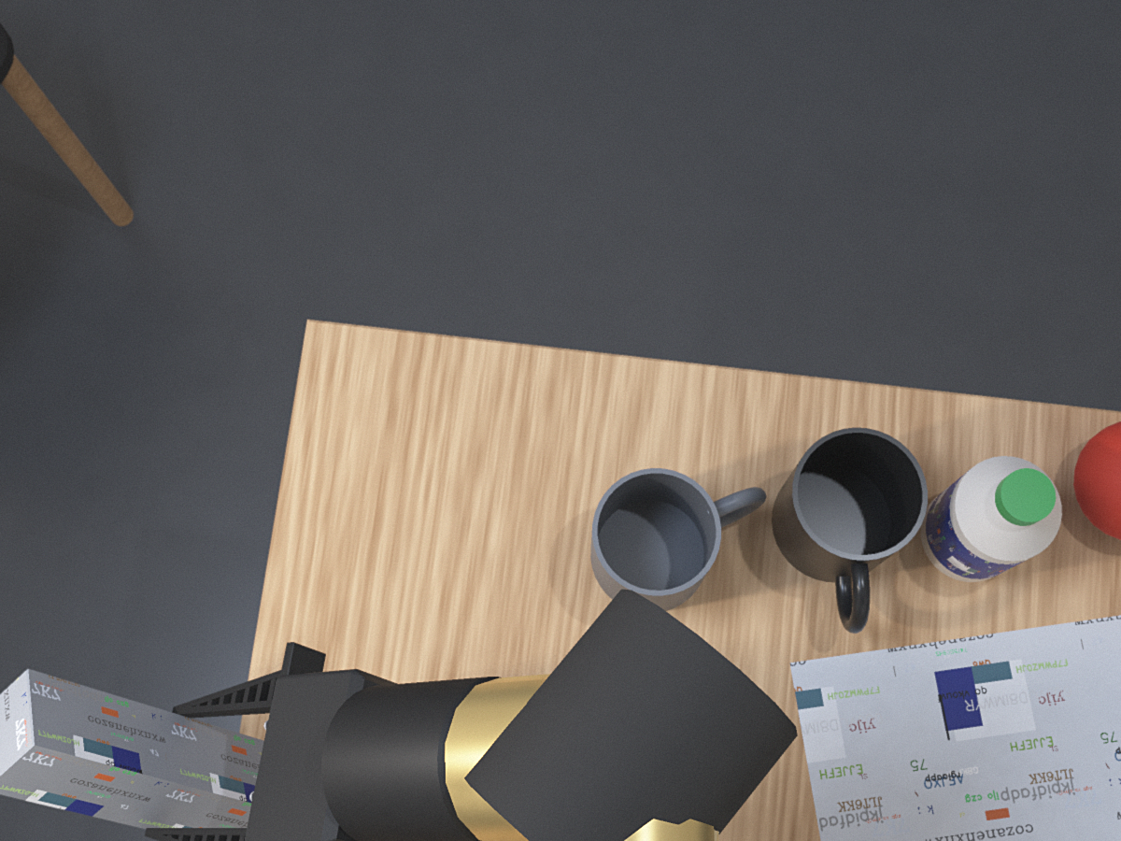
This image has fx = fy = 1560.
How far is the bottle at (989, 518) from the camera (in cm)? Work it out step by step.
Actual size ≈ 5.9 cm
Endpoints: (966, 473), (1014, 565)
Size in pixels = √((1014 - 966)² + (565 - 473)²) = 104 px
Depth = focal length · actual size / size in pixels = 1560 · 5.9 / 104 = 88.5 cm
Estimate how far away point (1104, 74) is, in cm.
198.9
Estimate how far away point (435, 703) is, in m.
0.66
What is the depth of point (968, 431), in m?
1.00
